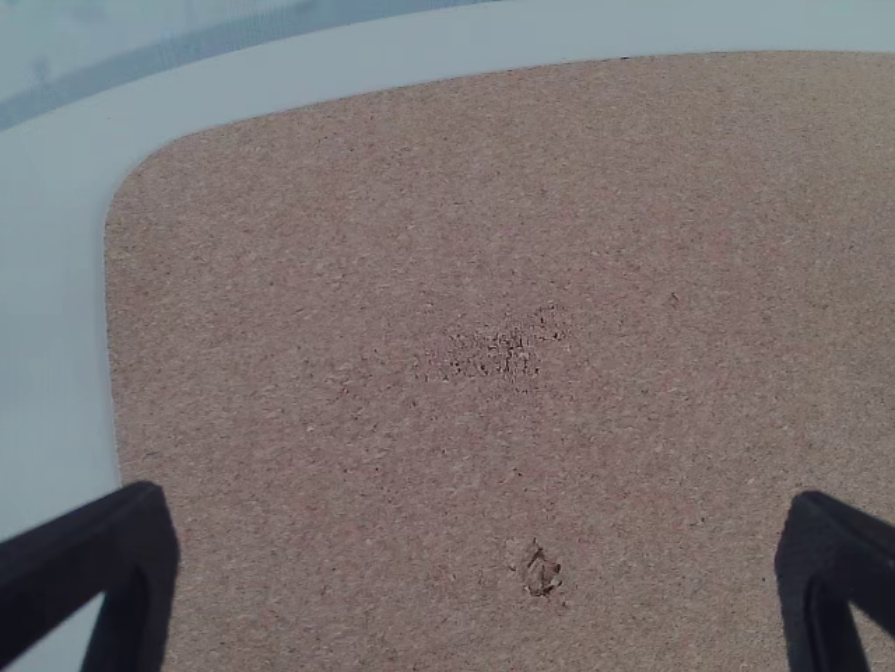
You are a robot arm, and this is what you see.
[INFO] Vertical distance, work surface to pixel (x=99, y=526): 14.5 cm
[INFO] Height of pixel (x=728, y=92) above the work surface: 0.0 cm
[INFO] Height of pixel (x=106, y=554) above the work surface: 14.3 cm
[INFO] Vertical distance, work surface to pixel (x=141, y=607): 13.1 cm
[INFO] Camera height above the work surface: 22.4 cm
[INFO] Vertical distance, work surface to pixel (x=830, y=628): 13.6 cm
